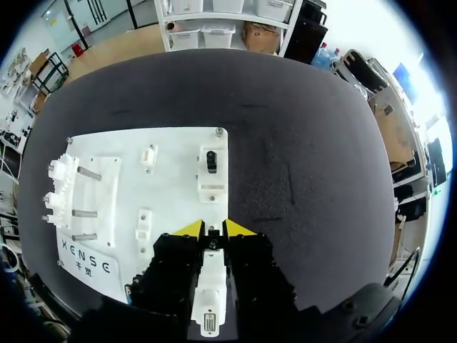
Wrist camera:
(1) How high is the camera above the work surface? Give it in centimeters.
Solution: 17.3
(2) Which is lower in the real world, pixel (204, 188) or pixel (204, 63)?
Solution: pixel (204, 63)
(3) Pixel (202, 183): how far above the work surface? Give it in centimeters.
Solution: 2.8
